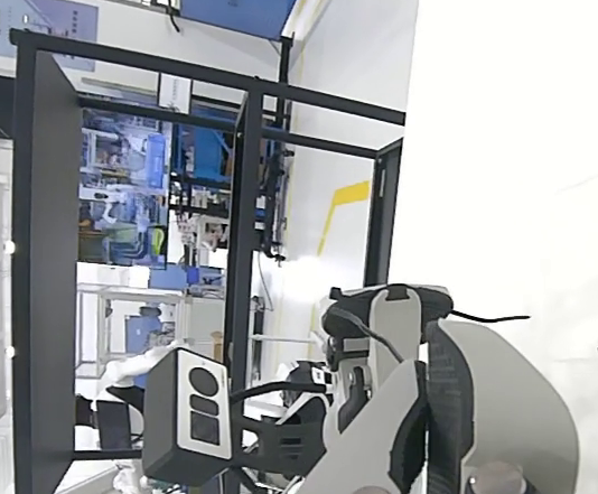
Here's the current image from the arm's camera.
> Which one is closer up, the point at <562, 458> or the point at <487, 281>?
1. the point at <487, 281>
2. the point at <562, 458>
2
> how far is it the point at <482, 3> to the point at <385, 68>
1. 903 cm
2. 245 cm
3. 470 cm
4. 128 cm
2
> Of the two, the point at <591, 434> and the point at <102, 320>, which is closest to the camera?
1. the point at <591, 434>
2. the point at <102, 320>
1
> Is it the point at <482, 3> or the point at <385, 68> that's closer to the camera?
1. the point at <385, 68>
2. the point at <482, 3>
2
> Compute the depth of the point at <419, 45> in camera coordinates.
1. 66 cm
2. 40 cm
1
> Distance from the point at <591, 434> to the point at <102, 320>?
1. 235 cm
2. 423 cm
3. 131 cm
2
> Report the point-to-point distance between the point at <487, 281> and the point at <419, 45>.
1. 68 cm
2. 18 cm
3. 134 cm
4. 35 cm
4
